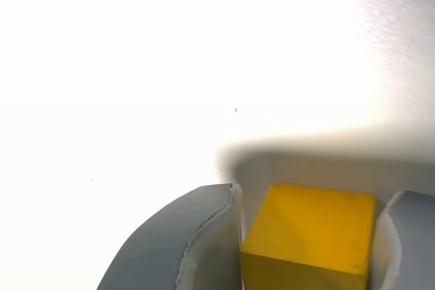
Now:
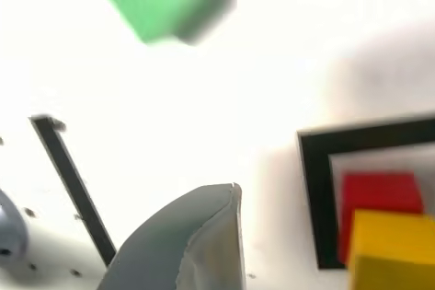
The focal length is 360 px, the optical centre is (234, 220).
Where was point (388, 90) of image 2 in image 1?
out of view
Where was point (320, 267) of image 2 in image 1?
out of view
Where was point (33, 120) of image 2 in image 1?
out of view
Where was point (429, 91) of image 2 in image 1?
out of view
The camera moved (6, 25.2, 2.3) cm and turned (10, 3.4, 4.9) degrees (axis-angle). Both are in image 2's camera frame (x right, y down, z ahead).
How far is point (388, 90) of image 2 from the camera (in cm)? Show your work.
In image 1: out of view, so can't triangulate
Depth ≈ 19.3 cm
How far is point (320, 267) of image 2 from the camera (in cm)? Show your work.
In image 1: out of view, so can't triangulate
Depth ≈ 26.7 cm
